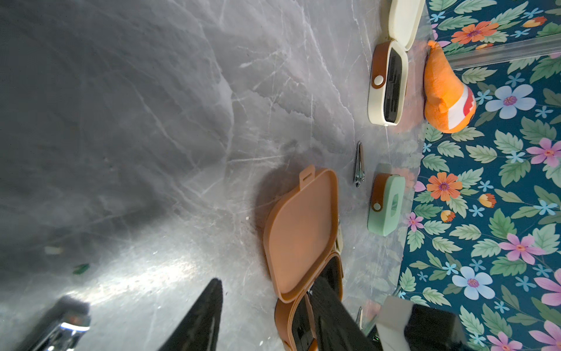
From the camera's view, the lid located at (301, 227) is located, with respect to the hand, on the right.
In the image, the sideways direction away from the mint green case located at (384, 220) for the gripper is left.
the depth move for the mint green case located at (384, 220) to reach the lid, relative to the camera, is closer
